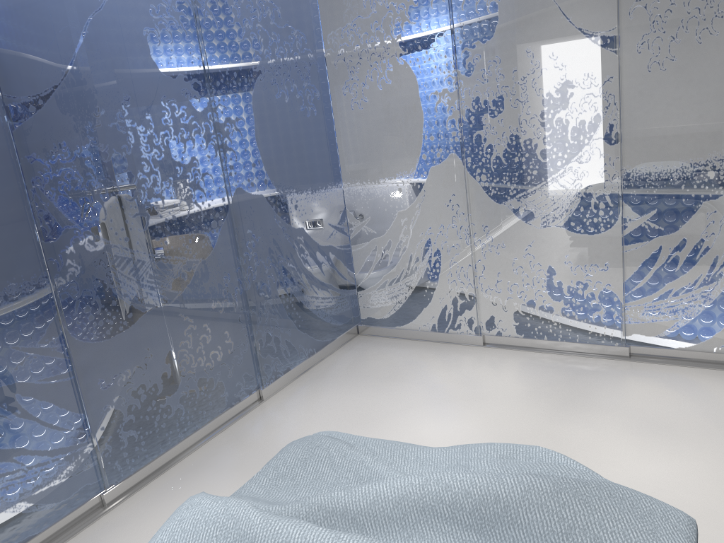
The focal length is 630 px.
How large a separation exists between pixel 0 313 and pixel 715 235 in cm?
326

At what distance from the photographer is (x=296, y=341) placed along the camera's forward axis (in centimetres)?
385

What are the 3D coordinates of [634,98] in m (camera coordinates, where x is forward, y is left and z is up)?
(3.16, -1.37, 0.87)

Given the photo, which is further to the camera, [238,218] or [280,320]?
[280,320]

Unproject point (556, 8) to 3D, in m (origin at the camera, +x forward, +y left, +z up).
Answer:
(3.21, -1.00, 1.34)

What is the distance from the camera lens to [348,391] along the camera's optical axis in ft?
11.8

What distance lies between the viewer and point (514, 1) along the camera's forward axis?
3301mm

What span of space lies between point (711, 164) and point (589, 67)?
0.77 metres

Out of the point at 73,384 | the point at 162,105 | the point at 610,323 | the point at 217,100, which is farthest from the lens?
the point at 610,323

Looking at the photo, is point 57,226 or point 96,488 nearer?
point 57,226

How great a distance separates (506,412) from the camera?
3.13 meters

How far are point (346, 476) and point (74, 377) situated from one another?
1374 mm

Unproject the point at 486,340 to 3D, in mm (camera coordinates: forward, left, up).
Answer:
(3962, -784, -436)

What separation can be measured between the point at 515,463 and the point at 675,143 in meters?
2.07

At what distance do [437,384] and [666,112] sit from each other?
184 centimetres

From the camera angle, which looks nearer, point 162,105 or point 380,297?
point 162,105

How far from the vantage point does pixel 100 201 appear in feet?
8.84

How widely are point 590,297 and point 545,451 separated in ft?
6.03

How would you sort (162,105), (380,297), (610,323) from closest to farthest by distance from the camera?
(162,105) < (610,323) < (380,297)

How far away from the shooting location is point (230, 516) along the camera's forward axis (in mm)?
1626

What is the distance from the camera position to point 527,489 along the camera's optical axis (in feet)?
5.20

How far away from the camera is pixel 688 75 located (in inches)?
119

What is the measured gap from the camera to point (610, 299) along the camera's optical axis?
3.49 m
